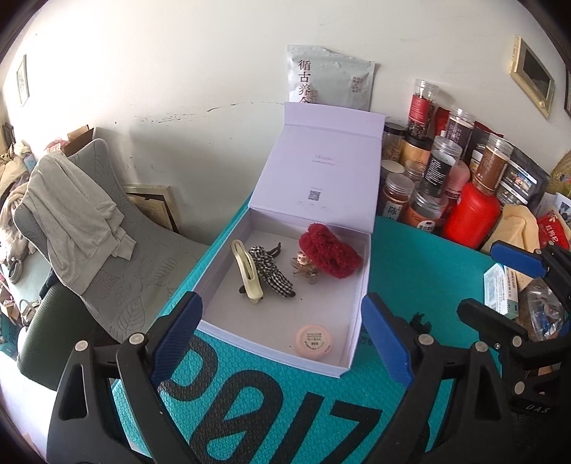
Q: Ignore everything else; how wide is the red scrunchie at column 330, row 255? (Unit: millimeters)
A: 54 mm
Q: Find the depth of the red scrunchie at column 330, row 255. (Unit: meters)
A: 0.311 m
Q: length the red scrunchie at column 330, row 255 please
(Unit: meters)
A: 0.100 m
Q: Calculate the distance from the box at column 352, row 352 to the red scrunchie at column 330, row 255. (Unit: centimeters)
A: 14.0 cm
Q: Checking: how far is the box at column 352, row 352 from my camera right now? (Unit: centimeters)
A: 22.4 cm
